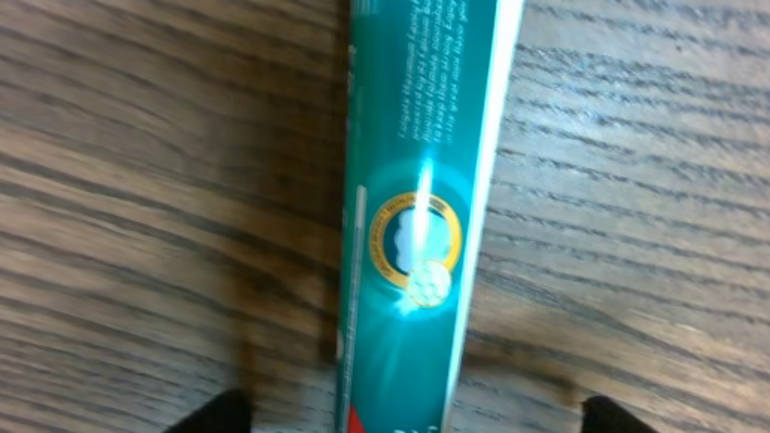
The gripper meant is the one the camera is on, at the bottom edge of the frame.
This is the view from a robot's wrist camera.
Please say distance from gripper finger tip until the teal toothpaste tube at x=417, y=226. (in centimetres) 4.2
